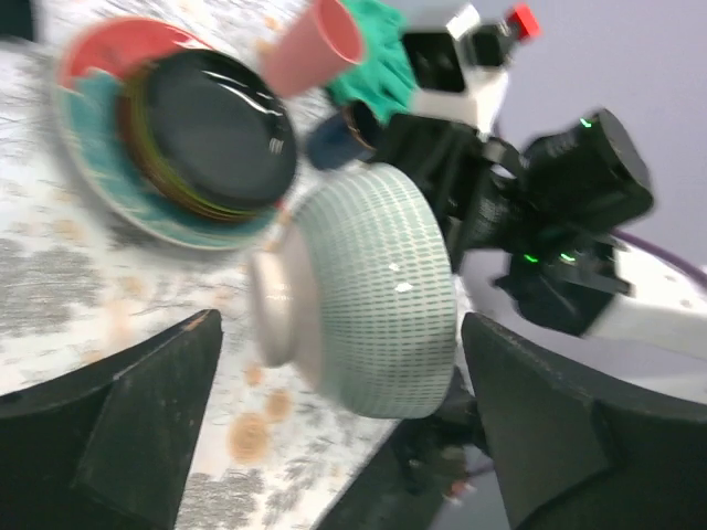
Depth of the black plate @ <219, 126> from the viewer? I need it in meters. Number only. 0.376
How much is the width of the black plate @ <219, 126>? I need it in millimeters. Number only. 142
